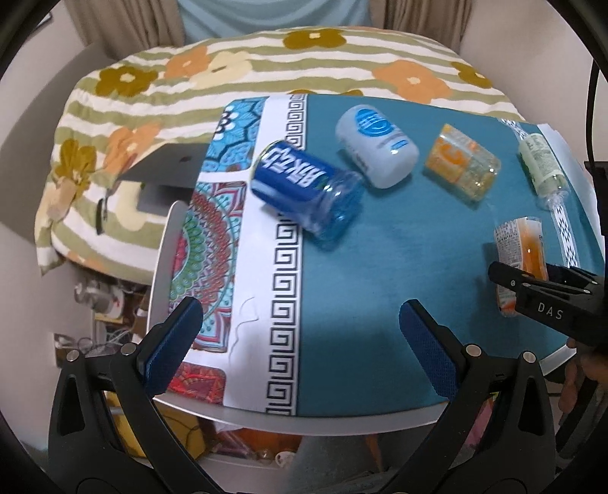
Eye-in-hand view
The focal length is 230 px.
Query: What's the range from the camera to the surface at (282, 73)? No need to be exact. Tell me briefly.
Result: I'd estimate 26 inches.
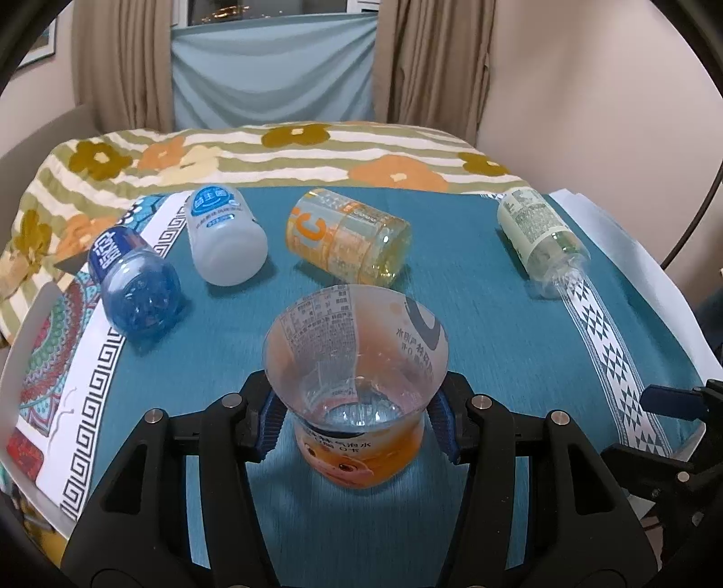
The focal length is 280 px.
Query: What's the range from the camera to the surface at (231, 189)? No need to be exact. Tell me briefly.
Result: I'd estimate 8 inches.
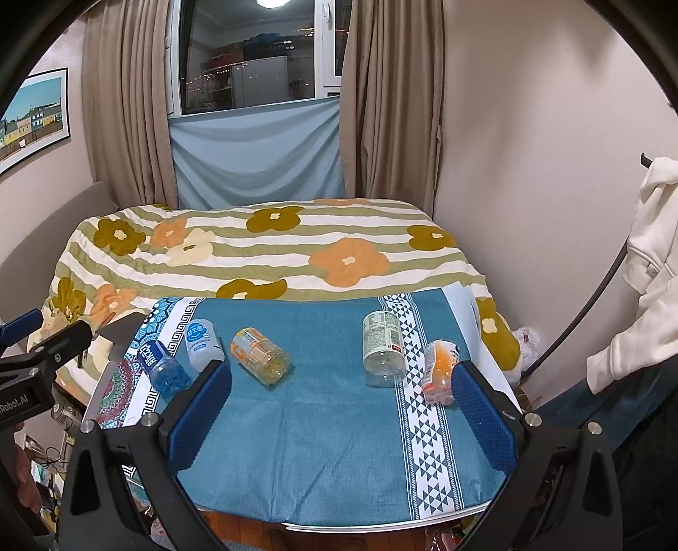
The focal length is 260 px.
Query: What's the range from the camera to the surface at (372, 277)? No need to be exact. Tell me briefly.
Result: I'd estimate 34 inches.
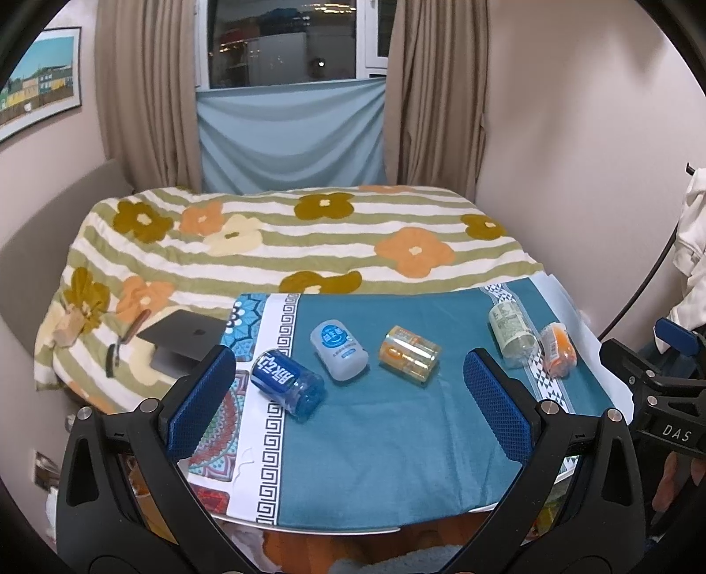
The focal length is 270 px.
Query: What's the range from the camera to the surface at (391, 419)? No need to be exact. Tell me briefly.
Result: I'd estimate 13 inches.
